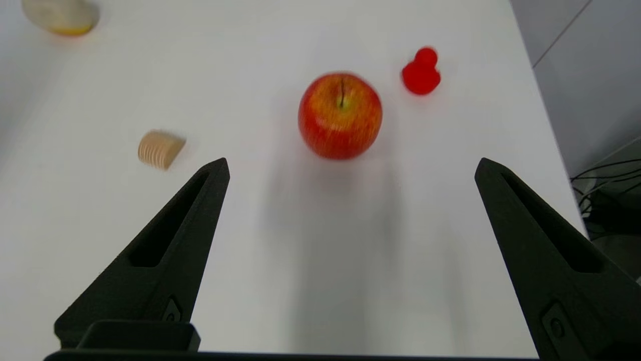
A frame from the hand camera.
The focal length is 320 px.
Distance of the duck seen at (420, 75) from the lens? 370mm.
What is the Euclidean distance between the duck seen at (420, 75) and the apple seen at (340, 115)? 145mm.
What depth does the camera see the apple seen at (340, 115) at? 283mm.
